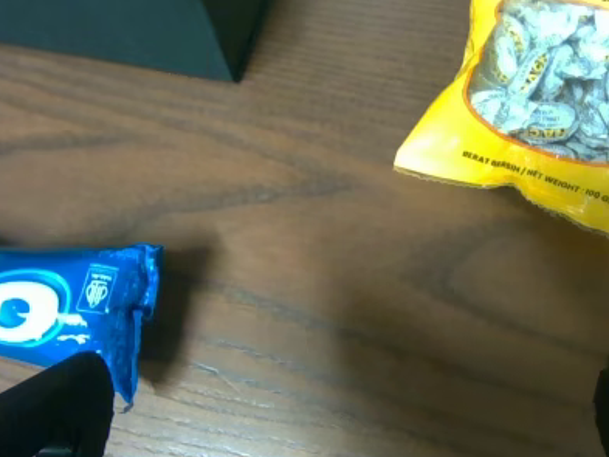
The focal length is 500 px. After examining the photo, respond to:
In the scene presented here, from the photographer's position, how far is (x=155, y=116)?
0.25 m

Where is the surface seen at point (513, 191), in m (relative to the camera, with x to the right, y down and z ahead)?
(0.092, -0.016, 0.213)

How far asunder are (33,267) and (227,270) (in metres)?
0.07

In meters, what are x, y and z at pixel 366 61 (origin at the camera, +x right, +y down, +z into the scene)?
(0.031, -0.083, 0.245)

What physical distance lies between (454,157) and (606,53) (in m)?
0.08

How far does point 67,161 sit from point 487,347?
20.5cm

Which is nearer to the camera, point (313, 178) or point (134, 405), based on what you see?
point (134, 405)

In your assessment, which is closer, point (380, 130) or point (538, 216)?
point (538, 216)

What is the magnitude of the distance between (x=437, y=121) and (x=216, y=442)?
0.15 m

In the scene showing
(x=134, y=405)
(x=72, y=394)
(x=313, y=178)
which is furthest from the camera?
(x=313, y=178)

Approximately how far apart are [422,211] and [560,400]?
9.1 centimetres

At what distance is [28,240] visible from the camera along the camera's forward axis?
233mm

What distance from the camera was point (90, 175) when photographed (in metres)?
0.24

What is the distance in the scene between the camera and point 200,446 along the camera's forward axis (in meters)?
0.20

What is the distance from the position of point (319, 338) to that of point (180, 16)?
0.14 m

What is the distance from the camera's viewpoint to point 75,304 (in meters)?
0.18

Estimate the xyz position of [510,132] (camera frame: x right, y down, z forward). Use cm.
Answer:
(8.2, -3.8, 19.2)

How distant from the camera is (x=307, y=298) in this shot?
0.21 m

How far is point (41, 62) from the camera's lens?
268 millimetres

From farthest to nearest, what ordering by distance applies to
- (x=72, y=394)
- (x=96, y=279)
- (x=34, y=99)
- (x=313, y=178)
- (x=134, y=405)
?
(x=34, y=99) → (x=313, y=178) → (x=134, y=405) → (x=96, y=279) → (x=72, y=394)

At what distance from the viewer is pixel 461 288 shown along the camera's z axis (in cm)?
20.2

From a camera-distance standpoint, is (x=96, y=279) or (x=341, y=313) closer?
(x=96, y=279)

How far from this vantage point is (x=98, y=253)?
0.619 feet
